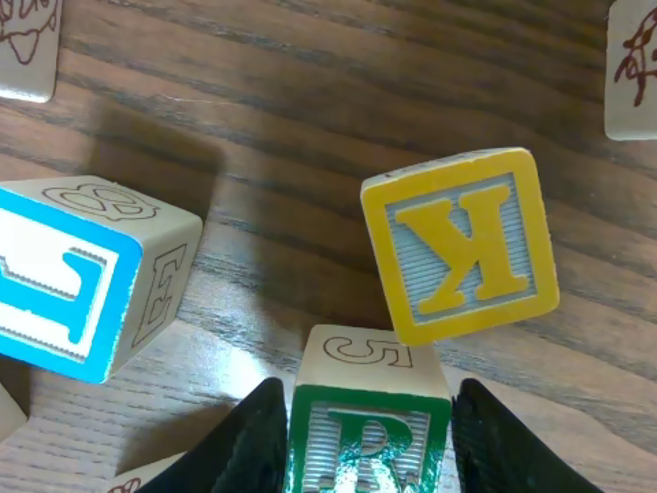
The depth of the spot at 419,338 is 79 mm.
The distance between the lens and the spot at 504,99 is 98 mm.
The spot at 478,349 has a depth from the camera of 110 mm.
Relative to the camera, the spot at 645,118 sits at a depth of 83 mm.
Looking through the camera, the spot at 527,99 is about 98 mm away.
The 3D distance between the spot at 419,338 and the spot at 478,349 comes to 39 mm.
In this image, the depth of the spot at 101,165 is roughly 108 mm.
From the lens, the spot at 271,348 is about 114 mm away.
